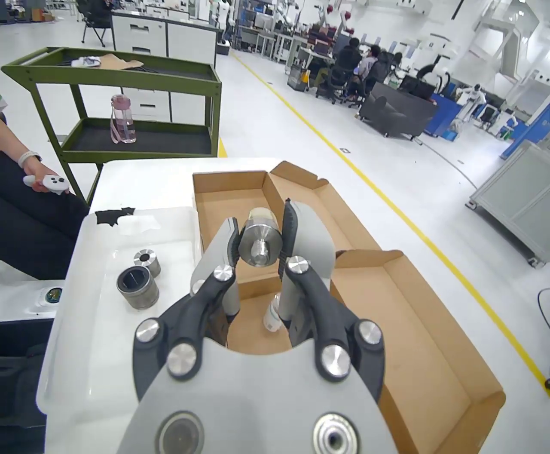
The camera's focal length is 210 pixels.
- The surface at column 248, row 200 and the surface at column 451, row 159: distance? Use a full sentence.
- The actual distance between the surface at column 248, row 200 and the surface at column 451, row 159 is close to 12.0 feet.
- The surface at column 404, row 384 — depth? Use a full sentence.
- Along the camera's viewing axis, the surface at column 404, row 384 is 1.0 feet out.
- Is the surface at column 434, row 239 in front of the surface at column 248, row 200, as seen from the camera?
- nope
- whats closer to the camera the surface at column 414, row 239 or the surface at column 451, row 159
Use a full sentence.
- Of the two, the surface at column 414, row 239 and the surface at column 451, row 159, the one nearest the camera is the surface at column 414, row 239.
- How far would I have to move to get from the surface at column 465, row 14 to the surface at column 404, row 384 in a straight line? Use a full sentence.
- The surface at column 465, row 14 and the surface at column 404, row 384 sit about 24.1 feet from each other.
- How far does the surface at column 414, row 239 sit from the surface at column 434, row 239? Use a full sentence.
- The direct distance between the surface at column 434, row 239 and the surface at column 414, row 239 works out to 0.7 feet.
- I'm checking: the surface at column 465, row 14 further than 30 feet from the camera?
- nope
